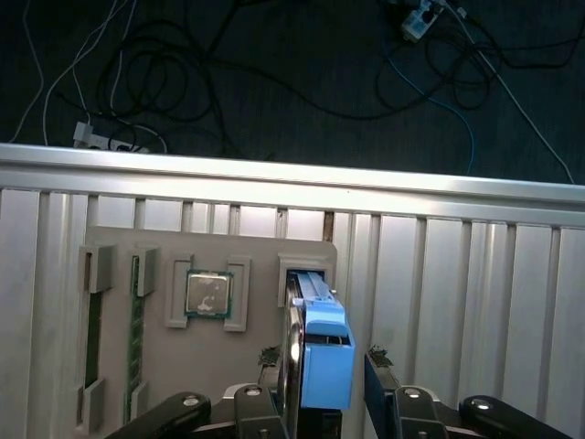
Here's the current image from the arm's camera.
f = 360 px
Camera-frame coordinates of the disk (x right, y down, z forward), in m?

(0.014, 0.053, 0.148)

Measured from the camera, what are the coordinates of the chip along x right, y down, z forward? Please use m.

(-0.066, 0.056, 0.284)

